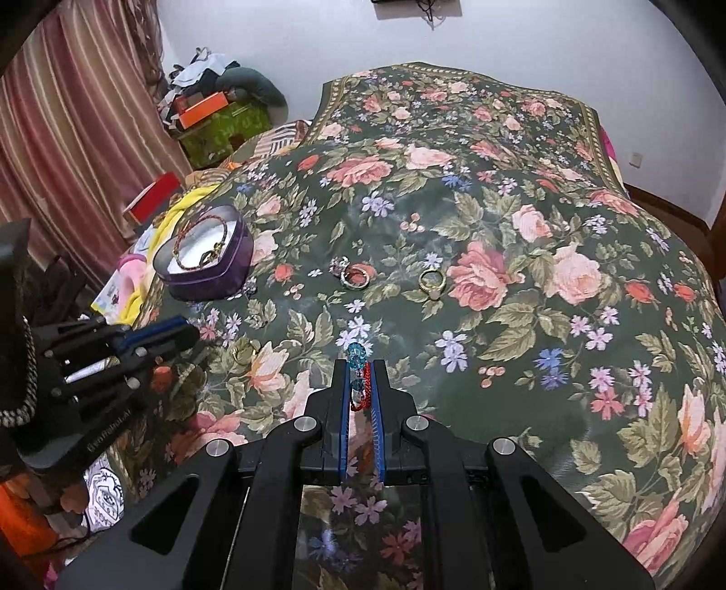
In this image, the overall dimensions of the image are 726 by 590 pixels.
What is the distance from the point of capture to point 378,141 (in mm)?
292

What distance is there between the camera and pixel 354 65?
3.633ft

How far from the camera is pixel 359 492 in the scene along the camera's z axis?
114 mm

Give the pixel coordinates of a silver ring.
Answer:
(355, 278)

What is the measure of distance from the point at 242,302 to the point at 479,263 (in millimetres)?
183

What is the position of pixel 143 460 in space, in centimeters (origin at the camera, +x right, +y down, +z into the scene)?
(-15.4, 11.8, 13.7)

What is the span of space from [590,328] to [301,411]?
0.549ft

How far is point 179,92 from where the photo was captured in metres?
1.08

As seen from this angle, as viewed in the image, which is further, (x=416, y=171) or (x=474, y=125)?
(x=474, y=125)

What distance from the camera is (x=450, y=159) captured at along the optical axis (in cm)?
25.2

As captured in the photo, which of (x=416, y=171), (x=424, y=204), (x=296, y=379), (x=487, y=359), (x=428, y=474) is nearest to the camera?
(x=428, y=474)

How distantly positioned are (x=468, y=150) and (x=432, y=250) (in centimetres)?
18.4

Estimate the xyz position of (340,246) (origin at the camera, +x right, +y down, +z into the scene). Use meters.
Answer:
(-0.011, -0.045, 0.229)

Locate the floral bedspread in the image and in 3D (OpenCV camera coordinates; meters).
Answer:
(521,218), at (0.132, -0.065, 0.185)

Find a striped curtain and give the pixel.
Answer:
(76,113)

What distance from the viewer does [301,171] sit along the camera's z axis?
0.962ft

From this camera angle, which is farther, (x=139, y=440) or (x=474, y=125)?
(x=474, y=125)

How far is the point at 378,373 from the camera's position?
0.350ft

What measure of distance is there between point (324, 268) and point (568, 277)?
18.1 cm

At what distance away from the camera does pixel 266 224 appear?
0.882 feet
